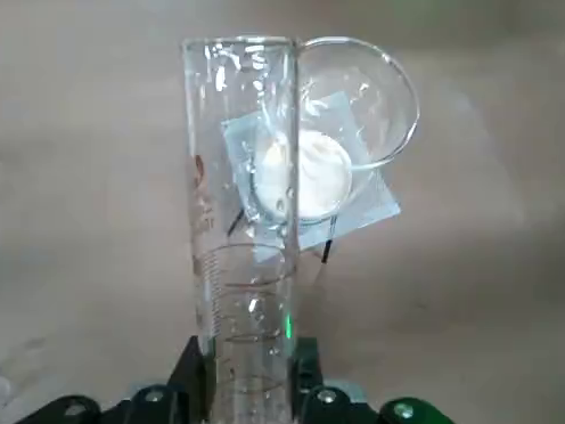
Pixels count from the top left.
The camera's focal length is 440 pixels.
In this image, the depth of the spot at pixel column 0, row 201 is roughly 45.6 centimeters.
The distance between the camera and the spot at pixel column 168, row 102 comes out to 52.5 centimeters.
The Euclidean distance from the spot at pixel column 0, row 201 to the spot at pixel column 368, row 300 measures 40.5 centimeters.
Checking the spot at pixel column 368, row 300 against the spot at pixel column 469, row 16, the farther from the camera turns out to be the spot at pixel column 469, row 16.
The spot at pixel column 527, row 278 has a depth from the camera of 52.3 centimeters.
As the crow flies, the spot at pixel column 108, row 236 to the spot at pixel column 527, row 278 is 48.1 centimeters.
